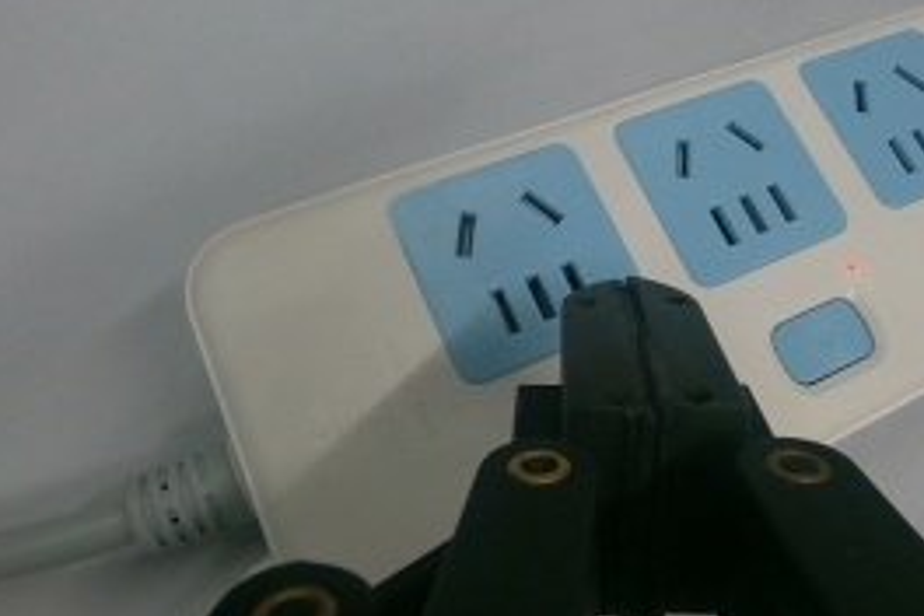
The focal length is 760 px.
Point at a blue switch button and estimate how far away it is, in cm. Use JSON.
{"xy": [824, 337], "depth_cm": 13.0}
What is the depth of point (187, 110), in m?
0.16
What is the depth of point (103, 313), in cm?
14.1
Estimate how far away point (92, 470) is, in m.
0.13
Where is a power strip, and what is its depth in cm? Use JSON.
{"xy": [838, 183], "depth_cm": 14.1}
